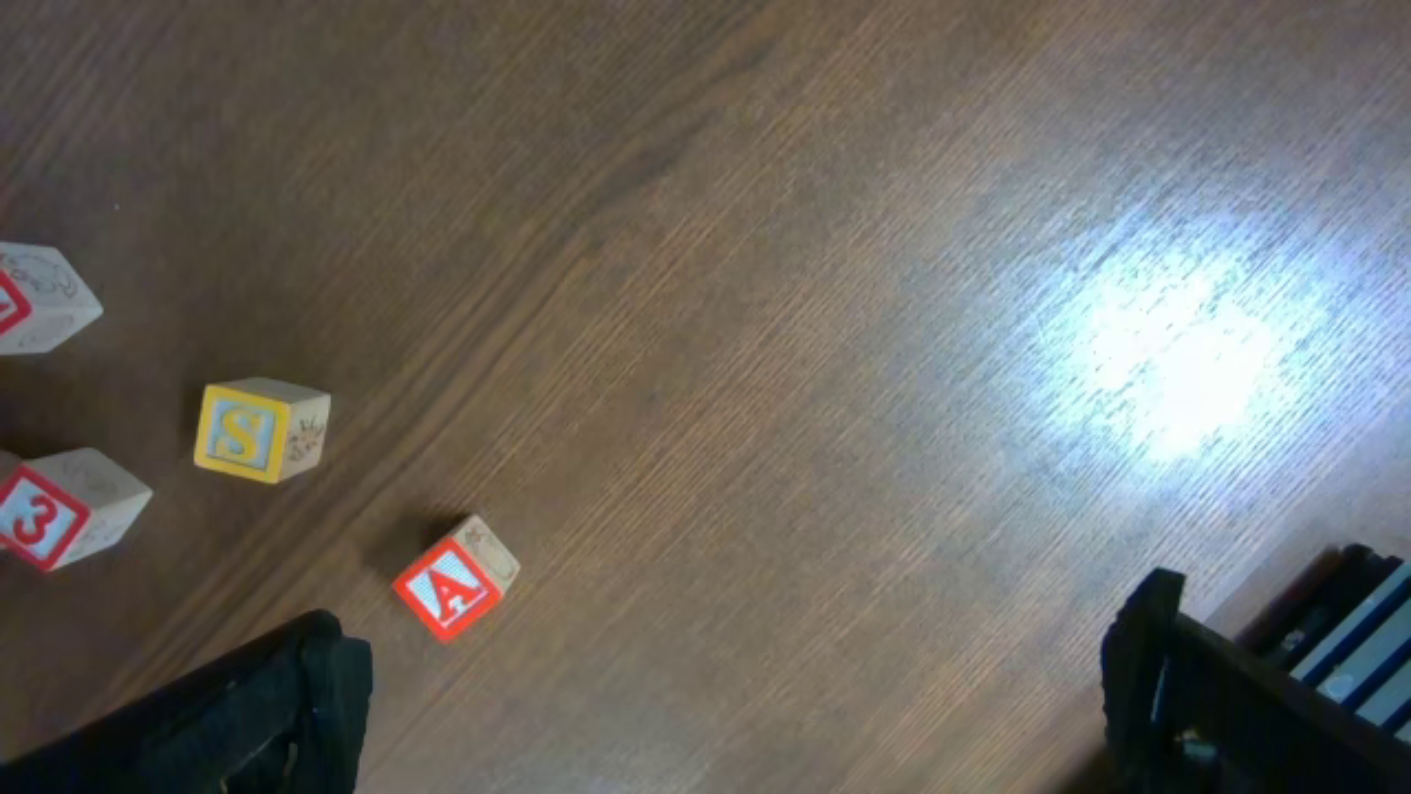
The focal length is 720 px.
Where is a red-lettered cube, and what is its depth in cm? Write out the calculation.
Pixel: (453, 585)
Opposite edges: (419, 614), (501, 544)
Apparent size = √((501 - 419)² + (614 - 544)²) = 108 px
True size ≈ 3.9 cm
Depth = focal length × true size / apparent size = 720 × 3.9 / 108 = 26.0 cm
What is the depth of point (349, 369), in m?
0.282
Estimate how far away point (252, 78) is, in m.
0.269
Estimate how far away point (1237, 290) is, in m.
0.287
